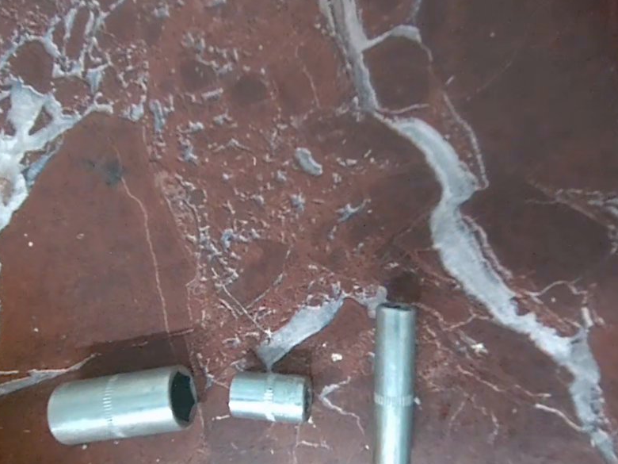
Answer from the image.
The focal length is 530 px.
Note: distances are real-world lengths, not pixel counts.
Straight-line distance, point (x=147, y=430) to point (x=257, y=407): 0.038 m.
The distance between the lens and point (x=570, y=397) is 0.153 m.
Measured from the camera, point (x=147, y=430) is 0.167 m away.
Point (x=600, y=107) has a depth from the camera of 0.152 m.
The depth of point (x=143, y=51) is 0.182 m.
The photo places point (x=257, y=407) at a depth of 0.162 m.
